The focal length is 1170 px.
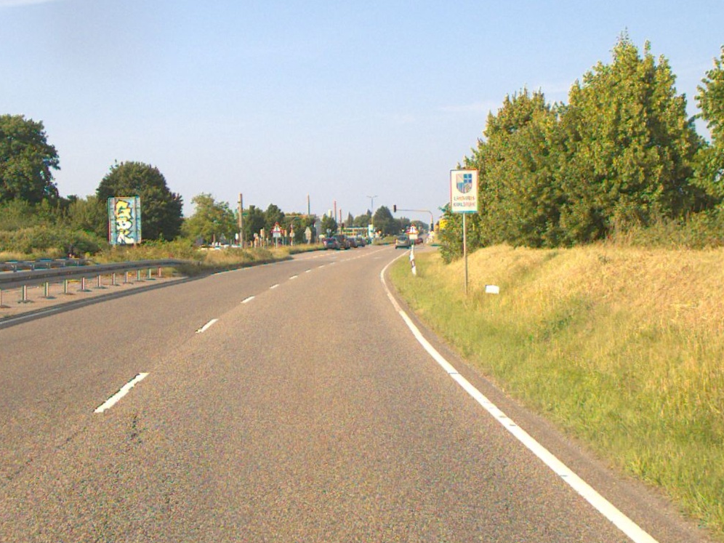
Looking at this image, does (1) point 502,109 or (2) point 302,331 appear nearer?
(2) point 302,331

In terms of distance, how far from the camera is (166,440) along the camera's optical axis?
8940mm

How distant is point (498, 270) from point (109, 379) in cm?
1941

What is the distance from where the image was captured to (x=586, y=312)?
16.1 meters

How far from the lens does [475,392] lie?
12.2 meters

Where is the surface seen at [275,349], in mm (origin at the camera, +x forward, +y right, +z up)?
(16408, -1206, -1033)

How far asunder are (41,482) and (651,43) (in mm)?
30308

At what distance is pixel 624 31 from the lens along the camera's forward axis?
34.7 metres

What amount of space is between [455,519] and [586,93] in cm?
2967

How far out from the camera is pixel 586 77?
1390 inches

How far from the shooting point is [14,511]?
6.48 m

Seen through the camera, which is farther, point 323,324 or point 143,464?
point 323,324

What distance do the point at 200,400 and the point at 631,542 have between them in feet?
18.5

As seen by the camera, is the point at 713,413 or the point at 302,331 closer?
the point at 713,413

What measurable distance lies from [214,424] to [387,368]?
4729 mm

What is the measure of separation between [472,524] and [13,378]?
7378 mm

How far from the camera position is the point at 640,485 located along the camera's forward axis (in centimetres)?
772

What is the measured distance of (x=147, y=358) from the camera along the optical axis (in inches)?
580

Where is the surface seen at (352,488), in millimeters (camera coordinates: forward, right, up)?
(7385, -62, -1288)

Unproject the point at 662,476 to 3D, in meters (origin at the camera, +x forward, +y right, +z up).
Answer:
(7.53, 1.88, -1.23)

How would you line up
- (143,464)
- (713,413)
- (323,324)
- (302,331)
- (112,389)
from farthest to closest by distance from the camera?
1. (323,324)
2. (302,331)
3. (112,389)
4. (713,413)
5. (143,464)

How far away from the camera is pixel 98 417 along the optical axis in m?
9.89

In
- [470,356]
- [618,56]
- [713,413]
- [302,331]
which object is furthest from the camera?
[618,56]
